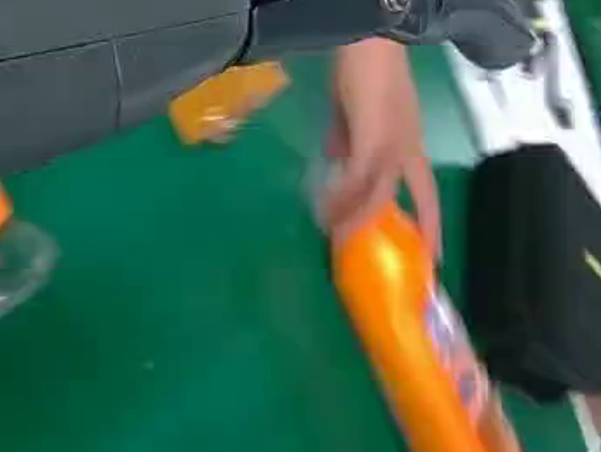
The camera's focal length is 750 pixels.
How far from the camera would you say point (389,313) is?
52.1 cm

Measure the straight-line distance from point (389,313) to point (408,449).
13.4 cm

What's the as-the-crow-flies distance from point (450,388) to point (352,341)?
8.0 cm

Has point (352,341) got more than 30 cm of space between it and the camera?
yes

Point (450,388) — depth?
53.4 cm

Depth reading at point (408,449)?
58.5 cm

